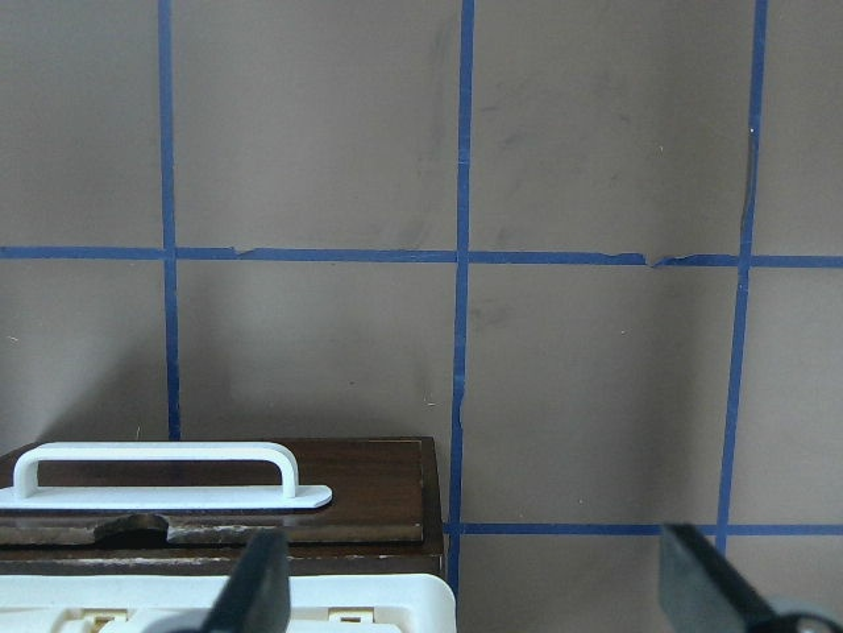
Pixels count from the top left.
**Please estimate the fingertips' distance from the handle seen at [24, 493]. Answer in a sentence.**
The gap is 12.8 in.

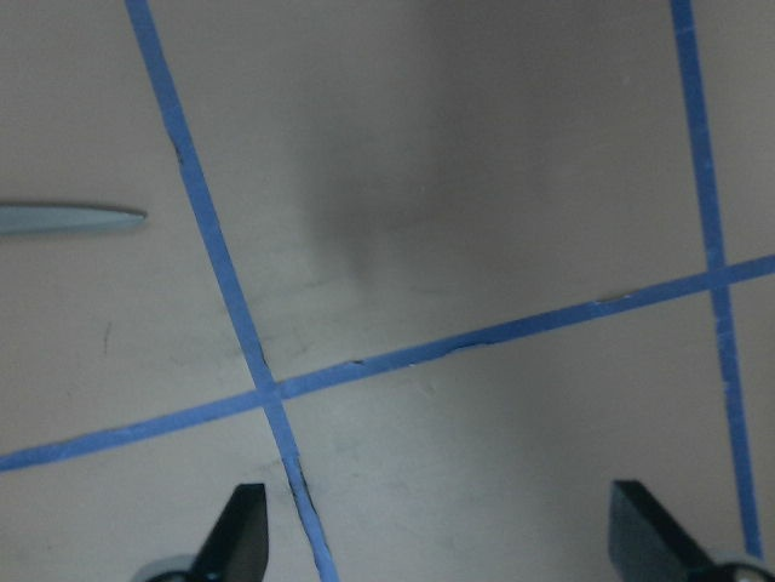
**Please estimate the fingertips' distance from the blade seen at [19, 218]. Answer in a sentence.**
The gap is 9.5 in.

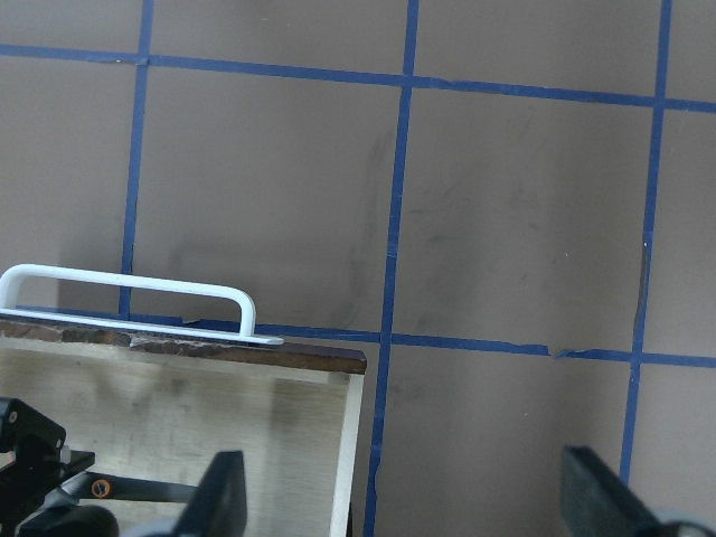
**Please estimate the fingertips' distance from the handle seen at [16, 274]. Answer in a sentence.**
The gap is 11.8 in.

